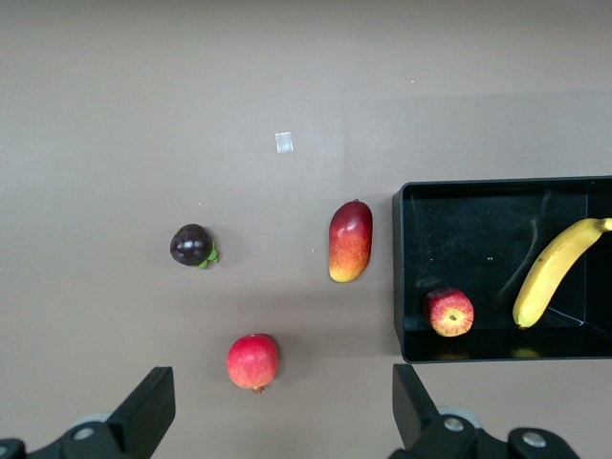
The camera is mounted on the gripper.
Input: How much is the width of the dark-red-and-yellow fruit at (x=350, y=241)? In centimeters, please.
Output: 6.0 cm
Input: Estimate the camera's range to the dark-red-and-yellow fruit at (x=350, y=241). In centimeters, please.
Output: 52.4 cm
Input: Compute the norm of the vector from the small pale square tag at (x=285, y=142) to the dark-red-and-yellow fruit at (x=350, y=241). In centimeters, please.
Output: 18.5 cm
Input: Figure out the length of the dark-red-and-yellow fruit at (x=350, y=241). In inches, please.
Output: 4.6 in
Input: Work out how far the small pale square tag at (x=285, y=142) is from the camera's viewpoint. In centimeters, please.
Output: 57.1 cm
